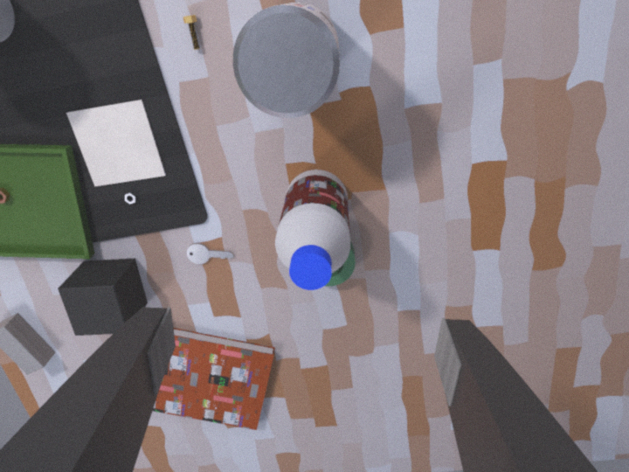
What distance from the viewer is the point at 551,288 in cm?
49.8

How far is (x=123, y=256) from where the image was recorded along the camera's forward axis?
0.500 meters

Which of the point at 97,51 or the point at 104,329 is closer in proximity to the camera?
the point at 97,51

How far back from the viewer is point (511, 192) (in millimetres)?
454

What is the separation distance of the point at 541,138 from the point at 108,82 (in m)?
0.382

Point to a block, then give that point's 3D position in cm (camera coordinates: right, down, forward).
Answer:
[102,295], at (-19.9, 5.6, 45.6)

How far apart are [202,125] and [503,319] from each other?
36.5cm

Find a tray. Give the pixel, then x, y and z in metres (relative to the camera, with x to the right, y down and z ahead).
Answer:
(42,204), at (-0.264, -0.031, 0.471)

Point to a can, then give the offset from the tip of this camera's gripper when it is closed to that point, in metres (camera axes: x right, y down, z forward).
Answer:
(287, 59), offset (-0.014, -0.136, 0.145)

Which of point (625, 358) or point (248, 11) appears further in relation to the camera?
point (625, 358)

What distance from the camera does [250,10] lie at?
39.4cm

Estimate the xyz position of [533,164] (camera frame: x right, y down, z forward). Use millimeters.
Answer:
(199, -65, 441)

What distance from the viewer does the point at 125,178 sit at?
45.7cm

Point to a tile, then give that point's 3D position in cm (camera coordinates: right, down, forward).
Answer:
(117, 142), at (-17.9, -8.5, 44.2)

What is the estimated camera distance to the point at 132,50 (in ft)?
1.338

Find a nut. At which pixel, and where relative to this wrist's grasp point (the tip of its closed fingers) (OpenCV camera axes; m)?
(128, 199), offset (-0.175, -0.064, 0.318)

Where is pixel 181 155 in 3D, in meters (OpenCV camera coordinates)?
(-0.123, -0.074, 0.447)

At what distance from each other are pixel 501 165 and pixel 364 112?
0.444 feet

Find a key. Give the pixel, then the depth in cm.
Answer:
[205,253], 49.2 cm

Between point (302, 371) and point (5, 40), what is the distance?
16.94 inches

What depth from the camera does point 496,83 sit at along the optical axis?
411 millimetres

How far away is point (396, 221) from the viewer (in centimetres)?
47.1

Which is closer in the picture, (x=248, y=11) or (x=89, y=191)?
(x=248, y=11)
